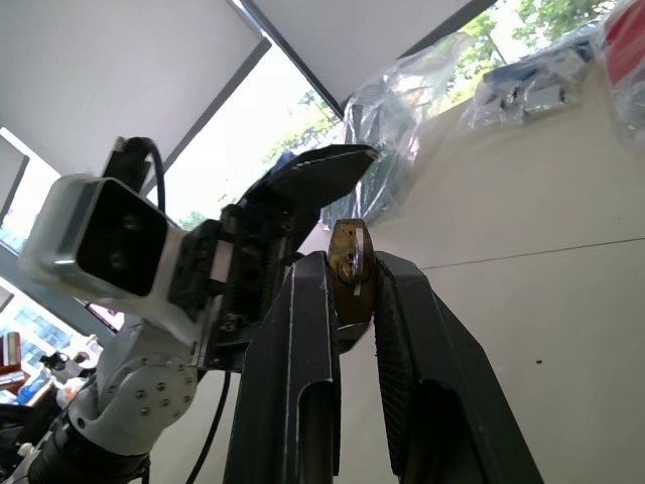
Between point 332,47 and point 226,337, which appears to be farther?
point 332,47

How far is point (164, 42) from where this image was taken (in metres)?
0.936

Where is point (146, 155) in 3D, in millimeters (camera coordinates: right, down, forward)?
(-83, -43, 196)

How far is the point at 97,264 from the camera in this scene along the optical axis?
5.86 inches

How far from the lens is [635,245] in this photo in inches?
9.21

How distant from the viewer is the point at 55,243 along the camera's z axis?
142 mm

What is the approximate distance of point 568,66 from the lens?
1.365ft

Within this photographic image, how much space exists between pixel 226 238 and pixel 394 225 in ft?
1.151

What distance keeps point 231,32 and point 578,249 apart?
0.859 meters

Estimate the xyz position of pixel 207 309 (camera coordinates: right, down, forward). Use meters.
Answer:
(-0.046, 0.028, 0.170)

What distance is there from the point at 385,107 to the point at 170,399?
0.509 m

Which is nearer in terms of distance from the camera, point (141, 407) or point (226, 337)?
point (226, 337)

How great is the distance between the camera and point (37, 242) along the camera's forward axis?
0.469 feet

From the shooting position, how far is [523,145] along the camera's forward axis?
405 mm

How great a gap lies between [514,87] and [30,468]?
21.84 inches

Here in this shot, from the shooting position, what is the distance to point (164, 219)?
0.597ft

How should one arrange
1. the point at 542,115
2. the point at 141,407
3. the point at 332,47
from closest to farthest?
the point at 141,407 < the point at 542,115 < the point at 332,47

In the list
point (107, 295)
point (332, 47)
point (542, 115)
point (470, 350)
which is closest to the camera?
point (470, 350)

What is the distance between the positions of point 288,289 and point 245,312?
0.361ft

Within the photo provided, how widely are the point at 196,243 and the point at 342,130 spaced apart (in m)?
0.509

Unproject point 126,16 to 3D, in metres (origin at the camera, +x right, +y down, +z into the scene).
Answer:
(-0.442, -0.530, 0.922)

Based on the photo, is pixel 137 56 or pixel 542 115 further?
pixel 137 56

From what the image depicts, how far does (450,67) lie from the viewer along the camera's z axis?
1.834ft
